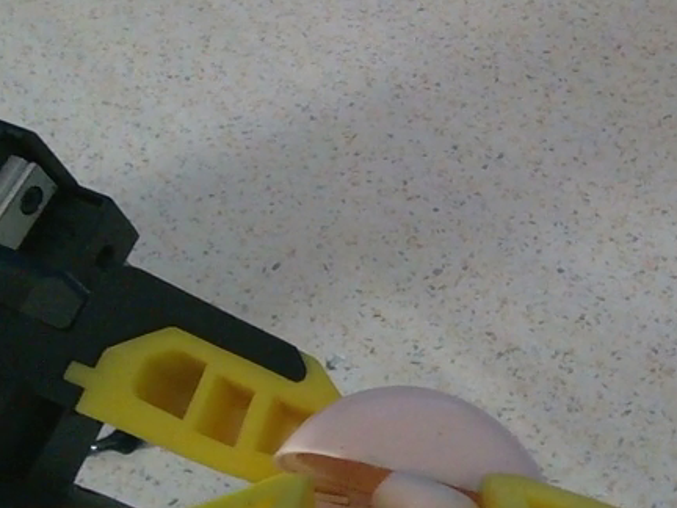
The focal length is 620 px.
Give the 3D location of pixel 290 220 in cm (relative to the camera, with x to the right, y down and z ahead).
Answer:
(-2.6, -1.8, 34.6)

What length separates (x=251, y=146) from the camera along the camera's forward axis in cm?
37.9

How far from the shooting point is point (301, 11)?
1.439ft

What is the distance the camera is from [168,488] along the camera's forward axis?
27.8 centimetres

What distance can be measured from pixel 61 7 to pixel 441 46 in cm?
28.5

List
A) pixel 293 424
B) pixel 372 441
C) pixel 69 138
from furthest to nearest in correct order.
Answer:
pixel 69 138 → pixel 293 424 → pixel 372 441

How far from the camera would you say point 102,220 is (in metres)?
0.138

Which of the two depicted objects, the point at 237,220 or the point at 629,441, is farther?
the point at 237,220

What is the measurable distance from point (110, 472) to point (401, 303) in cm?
15.8

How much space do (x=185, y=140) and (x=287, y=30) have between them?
0.361 ft

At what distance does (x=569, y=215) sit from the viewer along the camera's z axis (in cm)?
32.3

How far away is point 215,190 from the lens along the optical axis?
1.197 feet

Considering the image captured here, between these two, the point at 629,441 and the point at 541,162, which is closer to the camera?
the point at 629,441

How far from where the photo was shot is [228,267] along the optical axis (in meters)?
0.336

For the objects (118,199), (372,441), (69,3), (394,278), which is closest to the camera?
(372,441)

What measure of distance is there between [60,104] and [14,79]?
0.156ft

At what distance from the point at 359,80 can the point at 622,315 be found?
0.709ft

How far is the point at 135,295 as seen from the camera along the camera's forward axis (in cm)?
10.9

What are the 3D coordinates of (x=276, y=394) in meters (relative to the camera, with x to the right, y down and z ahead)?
(-0.011, 0.025, 0.111)

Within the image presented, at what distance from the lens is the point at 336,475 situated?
94 mm

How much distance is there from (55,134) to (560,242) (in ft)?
1.040

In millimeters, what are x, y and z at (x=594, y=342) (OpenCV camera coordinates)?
(123, 43, 285)

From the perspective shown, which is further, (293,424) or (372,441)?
(293,424)
